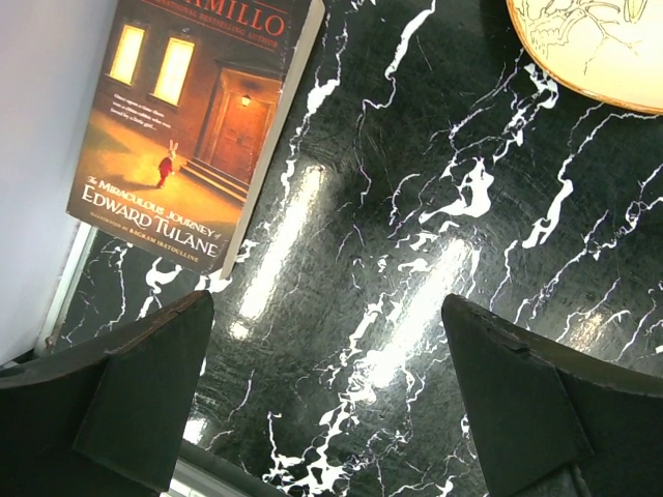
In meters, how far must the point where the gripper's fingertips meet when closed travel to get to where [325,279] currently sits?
0.15

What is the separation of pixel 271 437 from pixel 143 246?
18.5 cm

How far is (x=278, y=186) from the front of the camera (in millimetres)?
291

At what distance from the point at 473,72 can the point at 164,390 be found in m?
0.26

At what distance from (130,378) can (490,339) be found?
0.295 ft

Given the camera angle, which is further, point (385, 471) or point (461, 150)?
point (385, 471)

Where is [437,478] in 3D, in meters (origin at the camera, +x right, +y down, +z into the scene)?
(0.085, 0.183, 0.324)

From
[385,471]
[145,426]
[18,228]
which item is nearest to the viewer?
[145,426]

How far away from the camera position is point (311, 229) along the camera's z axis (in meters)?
0.29

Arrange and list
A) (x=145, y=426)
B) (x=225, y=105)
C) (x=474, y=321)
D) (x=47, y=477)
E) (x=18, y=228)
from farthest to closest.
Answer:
(x=18, y=228) → (x=225, y=105) → (x=474, y=321) → (x=145, y=426) → (x=47, y=477)

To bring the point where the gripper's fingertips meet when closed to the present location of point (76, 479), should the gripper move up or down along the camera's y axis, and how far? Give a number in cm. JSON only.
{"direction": "down", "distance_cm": 2.2}

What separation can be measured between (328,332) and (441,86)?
0.19 m

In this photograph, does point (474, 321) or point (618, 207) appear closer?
point (474, 321)

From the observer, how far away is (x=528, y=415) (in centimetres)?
8.8

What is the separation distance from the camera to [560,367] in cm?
8.1

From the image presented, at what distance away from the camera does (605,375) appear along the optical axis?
0.08 metres

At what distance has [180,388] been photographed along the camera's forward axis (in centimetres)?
11.9

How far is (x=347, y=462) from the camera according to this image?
0.33 metres

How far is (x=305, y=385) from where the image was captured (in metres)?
0.32

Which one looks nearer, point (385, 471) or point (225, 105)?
point (225, 105)

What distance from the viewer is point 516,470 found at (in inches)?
3.68

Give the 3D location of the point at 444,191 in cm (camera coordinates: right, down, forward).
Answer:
(7.7, -4.2, 27.8)

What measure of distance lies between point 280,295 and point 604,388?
256 millimetres

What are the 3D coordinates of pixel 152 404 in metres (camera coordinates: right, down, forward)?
(-0.045, 0.038, 0.101)

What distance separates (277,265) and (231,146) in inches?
3.59

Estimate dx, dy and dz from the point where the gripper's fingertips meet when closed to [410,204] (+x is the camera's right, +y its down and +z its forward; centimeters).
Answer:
(5.6, -5.3, 13.4)

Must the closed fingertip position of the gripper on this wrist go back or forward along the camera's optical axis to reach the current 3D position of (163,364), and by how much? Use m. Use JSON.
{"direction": "back", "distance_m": 0.043}
